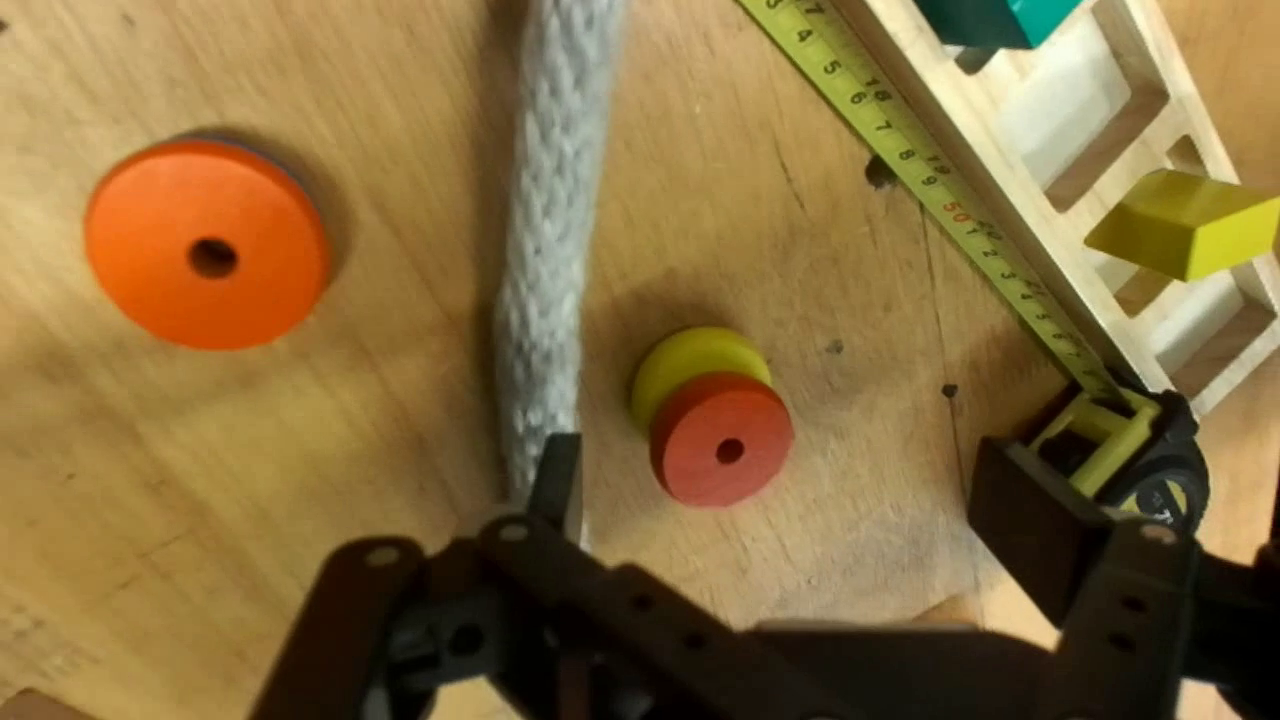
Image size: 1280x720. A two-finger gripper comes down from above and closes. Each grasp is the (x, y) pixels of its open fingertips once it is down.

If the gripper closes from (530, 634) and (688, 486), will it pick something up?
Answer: No

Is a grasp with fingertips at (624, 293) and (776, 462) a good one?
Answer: Yes

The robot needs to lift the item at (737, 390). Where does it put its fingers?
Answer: [[601, 470], [791, 324]]

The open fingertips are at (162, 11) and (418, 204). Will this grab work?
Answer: No

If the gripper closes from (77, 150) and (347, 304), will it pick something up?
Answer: Yes

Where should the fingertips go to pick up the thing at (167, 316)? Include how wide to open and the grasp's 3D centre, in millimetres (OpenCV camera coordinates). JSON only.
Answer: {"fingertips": [[53, 121], [368, 315]], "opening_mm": 60, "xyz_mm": [-78, -25, 138]}

